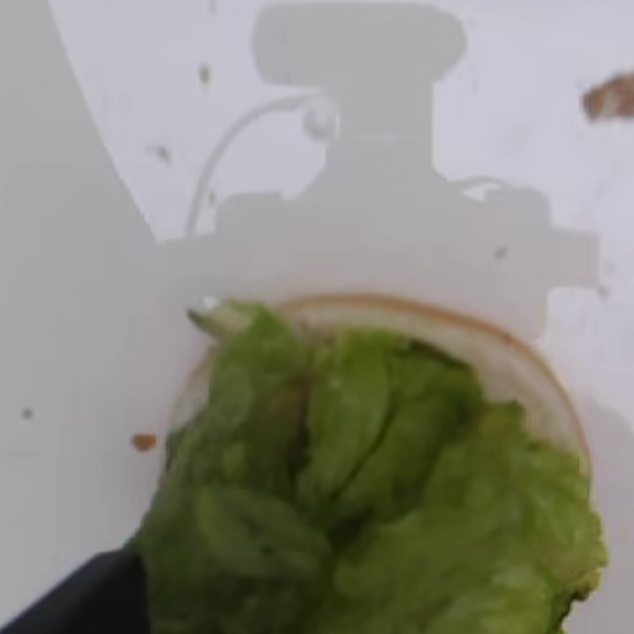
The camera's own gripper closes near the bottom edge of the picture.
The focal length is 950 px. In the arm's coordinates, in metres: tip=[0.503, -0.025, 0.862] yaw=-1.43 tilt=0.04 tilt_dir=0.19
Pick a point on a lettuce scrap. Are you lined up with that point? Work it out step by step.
Lettuce scrap: at (369, 553)
Where the gripper would land: (418, 441)
Error right in the image: about -0.008 m
Error up in the image: about -0.013 m
Image right, in the arm's axes = (cos(yaw), sin(yaw)) = (cos(-1.43), sin(-1.43)) = (0.140, -0.990)
Image up, in the arm's axes = (-sin(yaw), cos(yaw)) = (0.990, 0.140)
Move = error right * image right + error up * image up = -0.008 * (0.140, -0.990) + (-0.013) * (0.990, 0.140) = (-0.014, 0.006) m
Goal = tip + move = (0.503, -0.025) + (-0.014, 0.006) = (0.489, -0.019) m
Distance to move = sqrt((-0.014)^2 + 0.006^2) = 0.015 m
Lined up (within 0.02 m)? 0.015 < 0.02, so yes
